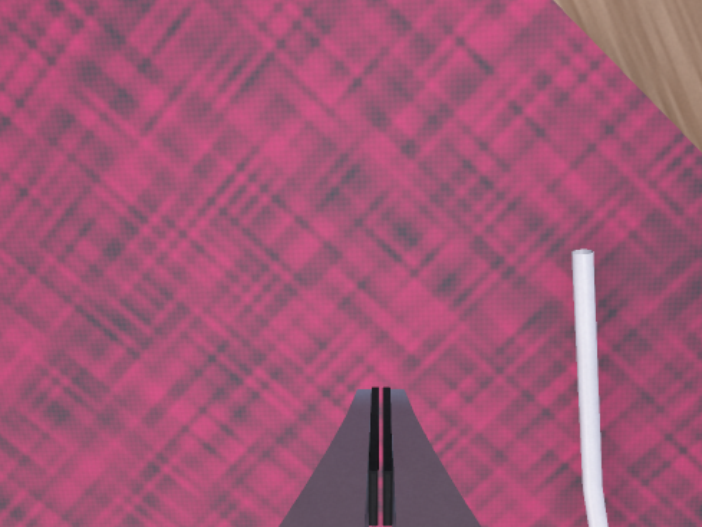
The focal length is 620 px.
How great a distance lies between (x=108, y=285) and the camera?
0.143 metres

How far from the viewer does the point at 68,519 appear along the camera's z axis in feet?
0.524

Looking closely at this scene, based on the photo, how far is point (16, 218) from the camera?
14.1 centimetres

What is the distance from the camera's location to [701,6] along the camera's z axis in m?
0.121

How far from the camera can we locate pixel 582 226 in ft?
0.435

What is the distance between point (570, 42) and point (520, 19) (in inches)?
0.44

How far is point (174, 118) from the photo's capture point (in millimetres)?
133

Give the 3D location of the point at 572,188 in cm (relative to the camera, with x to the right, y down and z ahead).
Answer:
(4.8, -1.6, 13.1)

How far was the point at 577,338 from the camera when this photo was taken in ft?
0.445

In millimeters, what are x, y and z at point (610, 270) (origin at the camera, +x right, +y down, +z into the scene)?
(57, 1, 135)

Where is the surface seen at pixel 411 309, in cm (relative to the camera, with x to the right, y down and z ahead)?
(1.4, 1.0, 14.0)

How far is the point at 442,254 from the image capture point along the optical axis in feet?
0.447

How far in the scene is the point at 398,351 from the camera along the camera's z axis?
5.62 inches
